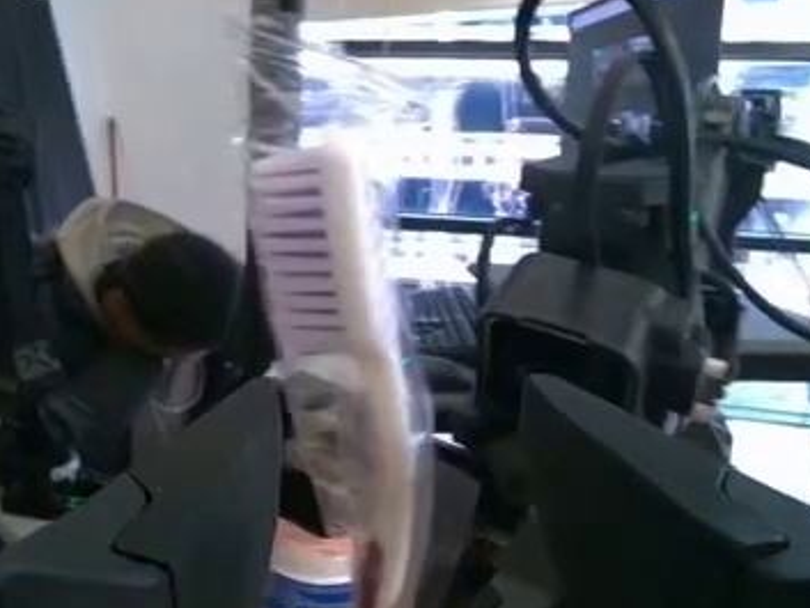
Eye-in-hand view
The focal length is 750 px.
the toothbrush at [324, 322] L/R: left
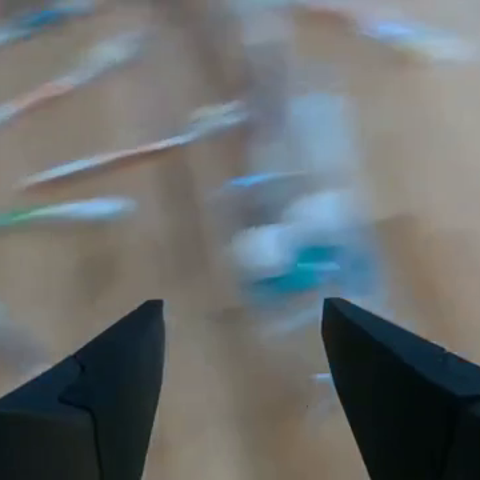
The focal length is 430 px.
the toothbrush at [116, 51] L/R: left
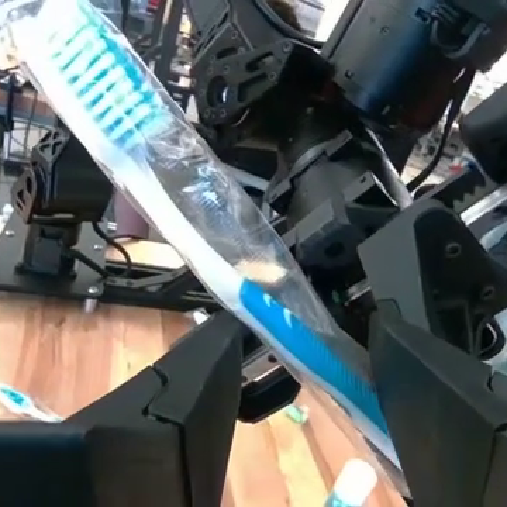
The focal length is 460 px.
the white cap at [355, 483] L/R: right
